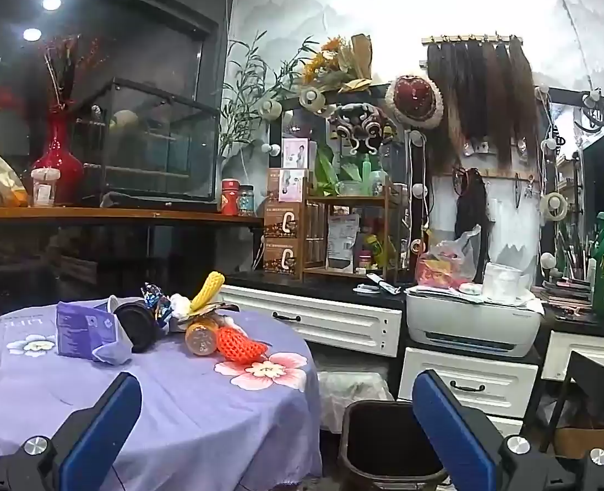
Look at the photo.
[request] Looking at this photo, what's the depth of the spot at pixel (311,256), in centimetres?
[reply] 145.5
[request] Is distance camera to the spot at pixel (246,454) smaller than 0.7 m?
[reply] yes
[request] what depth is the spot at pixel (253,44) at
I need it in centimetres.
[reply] 170.6
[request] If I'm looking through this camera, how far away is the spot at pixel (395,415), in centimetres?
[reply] 71.2
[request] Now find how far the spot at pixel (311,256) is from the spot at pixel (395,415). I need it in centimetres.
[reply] 84.3
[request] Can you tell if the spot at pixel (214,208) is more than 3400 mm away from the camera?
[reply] no
